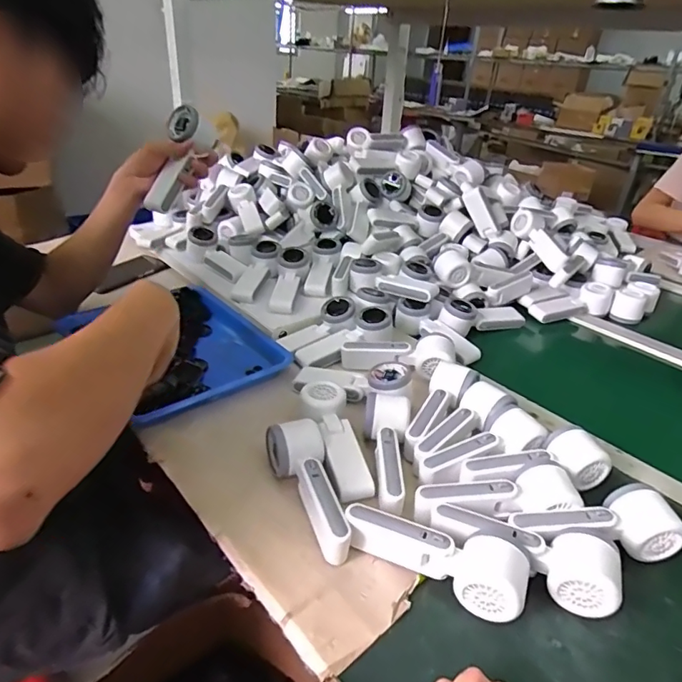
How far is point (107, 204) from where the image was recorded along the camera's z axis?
0.803 m

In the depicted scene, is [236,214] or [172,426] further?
[236,214]

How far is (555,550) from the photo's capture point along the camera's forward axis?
44.2 centimetres

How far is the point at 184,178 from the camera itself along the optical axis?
0.780 meters

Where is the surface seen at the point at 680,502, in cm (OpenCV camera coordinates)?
(38.8, 18.4, 55.6)

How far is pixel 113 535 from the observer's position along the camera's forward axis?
606mm

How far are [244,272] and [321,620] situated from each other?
2.066ft

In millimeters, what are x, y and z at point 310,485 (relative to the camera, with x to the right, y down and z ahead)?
(-31, 147, 501)

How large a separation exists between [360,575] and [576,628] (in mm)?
192

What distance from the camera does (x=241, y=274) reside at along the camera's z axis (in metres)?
0.904

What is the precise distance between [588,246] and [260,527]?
35.56 inches

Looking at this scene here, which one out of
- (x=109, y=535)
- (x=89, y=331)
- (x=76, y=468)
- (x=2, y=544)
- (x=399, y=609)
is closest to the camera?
(x=2, y=544)

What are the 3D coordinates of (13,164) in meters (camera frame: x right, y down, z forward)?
(-0.432, -0.232, 0.653)

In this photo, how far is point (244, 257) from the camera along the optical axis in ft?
3.114

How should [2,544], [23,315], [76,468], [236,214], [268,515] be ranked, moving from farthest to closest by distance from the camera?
[236,214], [23,315], [268,515], [76,468], [2,544]

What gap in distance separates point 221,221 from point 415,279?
45.1 cm

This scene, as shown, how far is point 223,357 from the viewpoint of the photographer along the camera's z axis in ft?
2.575

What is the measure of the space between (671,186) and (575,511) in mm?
1449

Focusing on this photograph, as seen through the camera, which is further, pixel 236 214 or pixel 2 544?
pixel 236 214

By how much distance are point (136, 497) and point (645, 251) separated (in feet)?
4.667

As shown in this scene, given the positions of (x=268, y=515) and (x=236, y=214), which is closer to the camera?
(x=268, y=515)

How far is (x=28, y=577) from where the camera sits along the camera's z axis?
1.752 ft

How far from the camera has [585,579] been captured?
41.9 cm
